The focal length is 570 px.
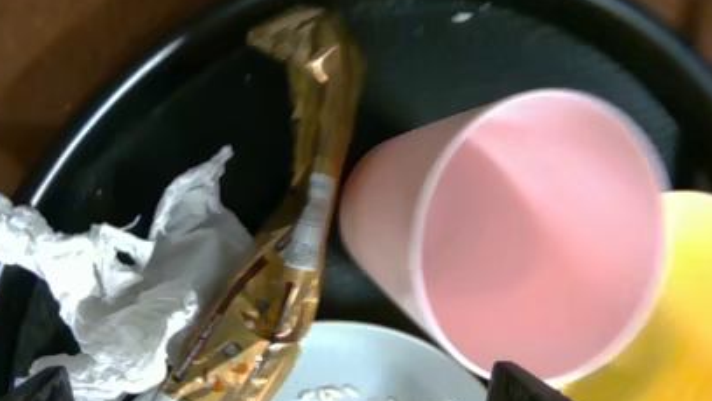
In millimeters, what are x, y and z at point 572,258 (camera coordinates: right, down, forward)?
(65, 17, 182)

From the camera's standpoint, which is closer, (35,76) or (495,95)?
(35,76)

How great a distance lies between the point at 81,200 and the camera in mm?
186

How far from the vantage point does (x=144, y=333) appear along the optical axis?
0.167 m

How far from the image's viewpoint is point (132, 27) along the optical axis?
0.635ft

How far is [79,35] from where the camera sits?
187 millimetres

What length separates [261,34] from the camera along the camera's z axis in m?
0.196

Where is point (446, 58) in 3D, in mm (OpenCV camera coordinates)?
(36, -57, 235)

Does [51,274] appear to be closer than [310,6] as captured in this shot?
Yes

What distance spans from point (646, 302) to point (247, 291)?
0.367 feet

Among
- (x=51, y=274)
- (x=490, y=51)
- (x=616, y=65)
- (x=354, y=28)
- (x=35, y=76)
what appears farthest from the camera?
(x=616, y=65)

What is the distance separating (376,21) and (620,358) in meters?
0.186

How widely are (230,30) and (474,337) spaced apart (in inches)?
4.99

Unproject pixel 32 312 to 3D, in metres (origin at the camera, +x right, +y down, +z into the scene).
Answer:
(-0.111, 0.039, 0.183)

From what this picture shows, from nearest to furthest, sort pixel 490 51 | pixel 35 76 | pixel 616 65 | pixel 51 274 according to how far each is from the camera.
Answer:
pixel 51 274, pixel 35 76, pixel 490 51, pixel 616 65

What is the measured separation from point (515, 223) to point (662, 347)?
124 mm

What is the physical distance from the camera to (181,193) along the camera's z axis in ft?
0.616

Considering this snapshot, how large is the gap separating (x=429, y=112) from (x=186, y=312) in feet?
0.408

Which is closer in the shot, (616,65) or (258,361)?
(258,361)

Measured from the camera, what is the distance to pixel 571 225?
0.600 ft

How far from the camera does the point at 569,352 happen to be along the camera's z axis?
0.165 m

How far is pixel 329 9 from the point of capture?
20.8 centimetres
